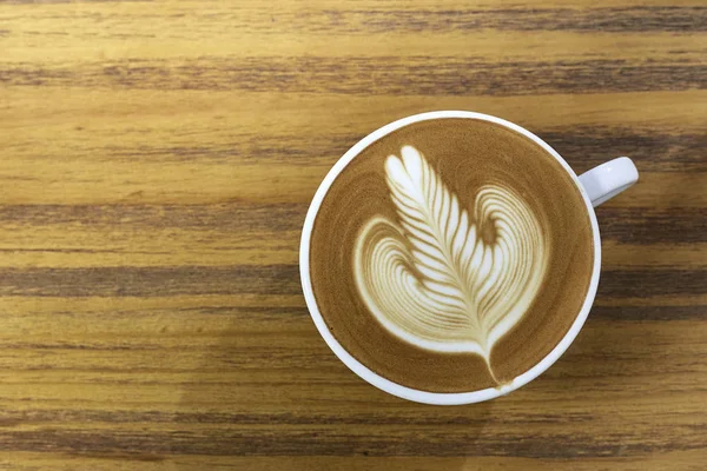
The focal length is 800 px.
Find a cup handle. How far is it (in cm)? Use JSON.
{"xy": [609, 179], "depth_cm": 27.3}
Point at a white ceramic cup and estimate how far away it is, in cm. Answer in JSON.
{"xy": [592, 196], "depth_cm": 27.3}
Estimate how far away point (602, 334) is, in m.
0.30
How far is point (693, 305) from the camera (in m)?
0.30
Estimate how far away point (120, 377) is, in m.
0.29
